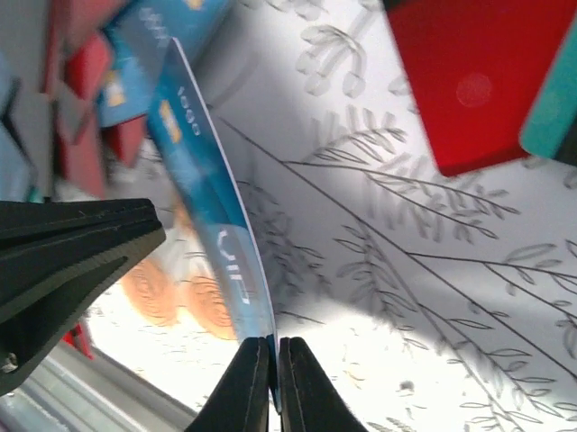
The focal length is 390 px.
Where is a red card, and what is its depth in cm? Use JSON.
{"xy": [125, 134], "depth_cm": 13.7}
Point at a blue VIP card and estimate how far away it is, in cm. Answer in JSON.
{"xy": [181, 130], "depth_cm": 10.2}
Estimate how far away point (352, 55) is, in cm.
8.5
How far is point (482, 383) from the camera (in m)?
0.094
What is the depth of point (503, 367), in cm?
8.9
